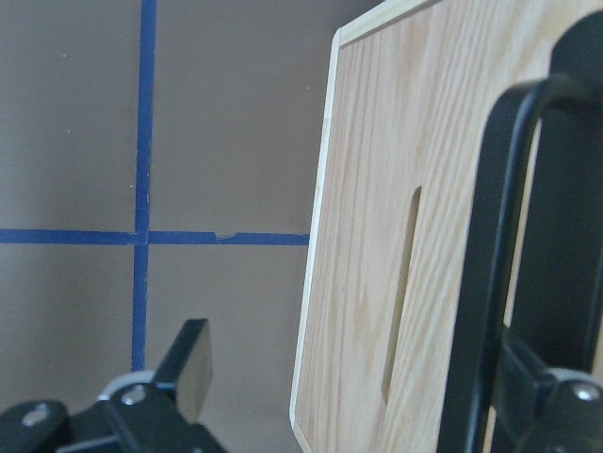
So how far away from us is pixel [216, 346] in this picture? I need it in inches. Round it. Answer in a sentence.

Pixel [216, 346] is at a depth of 14 in.

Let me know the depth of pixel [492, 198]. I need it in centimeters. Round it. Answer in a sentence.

Pixel [492, 198] appears at a camera distance of 13 cm.

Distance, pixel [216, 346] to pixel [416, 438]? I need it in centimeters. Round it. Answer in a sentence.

Measured point to point, pixel [216, 346] and pixel [416, 438] are 19 cm apart.

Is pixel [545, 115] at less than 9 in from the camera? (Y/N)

Y

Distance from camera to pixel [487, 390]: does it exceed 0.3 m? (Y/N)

N

